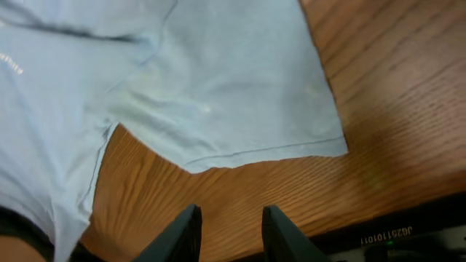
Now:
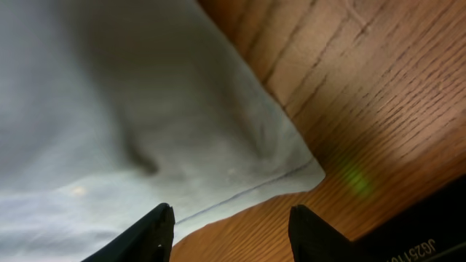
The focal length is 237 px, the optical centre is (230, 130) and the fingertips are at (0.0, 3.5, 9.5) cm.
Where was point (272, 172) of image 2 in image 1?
[316, 137]
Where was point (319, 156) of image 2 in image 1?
[347, 137]
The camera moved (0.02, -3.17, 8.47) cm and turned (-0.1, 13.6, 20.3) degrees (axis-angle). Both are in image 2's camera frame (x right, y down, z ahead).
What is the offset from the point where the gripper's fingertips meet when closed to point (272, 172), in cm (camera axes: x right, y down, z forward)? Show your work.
Same point in image 1: (316, 137)
Lens distortion: small
With the camera's turn undone = (316, 137) rotated by (0.1, -13.6, -20.3) degrees = (255, 117)
Disparity in y = 117 - 172 = -55 px
Pixels from centre = 117 - 130 = -13 px
Depth = (focal length · move down - pixels from centre · move ahead) / disparity = (237 · (-3.17) - (-13) · 8.47) / (-55) = (-751.29 - (-110.11)) / (-55) = -641.18 / (-55) = 11.7 cm
Right of the camera = (x - centre x) · depth / focal length = (272 - 230) · 11.7 / 237 = 2.1 cm
Down from the camera = (y - centre y) · depth / focal length = (172 - 130) · 11.7 / 237 = 2.1 cm
From the fingertips = (right, down, depth) - fingertips = (2.1, 2.1, 11.7) - (0.0, 3.5, 9.5) = (2.1, -1.4, 2.2) cm
Would the fingertips close on that exact spot? no
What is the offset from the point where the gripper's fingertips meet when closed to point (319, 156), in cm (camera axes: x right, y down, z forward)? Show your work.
Same point in image 1: (347, 137)
Lens distortion: small
With the camera's turn undone = (347, 137) rotated by (0.1, -13.6, -20.3) degrees = (280, 108)
Disparity in y = 108 - 156 = -48 px
Pixels from centre = 108 - 130 = -22 px
Depth = (focal length · move down - pixels from centre · move ahead) / disparity = (237 · (-3.17) - (-22) · 8.47) / (-48) = (-751.29 - (-186.34)) / (-48) = -564.95 / (-48) = 11.8 cm
Right of the camera = (x - centre x) · depth / focal length = (319 - 230) · 11.8 / 237 = 4.4 cm
Down from the camera = (y - centre y) · depth / focal length = (156 - 130) · 11.8 / 237 = 1.3 cm
From the fingertips = (right, down, depth) - fingertips = (4.4, 1.3, 11.8) - (0.0, 3.5, 9.5) = (4.4, -2.2, 2.3) cm
Would the fingertips close on that exact spot? no
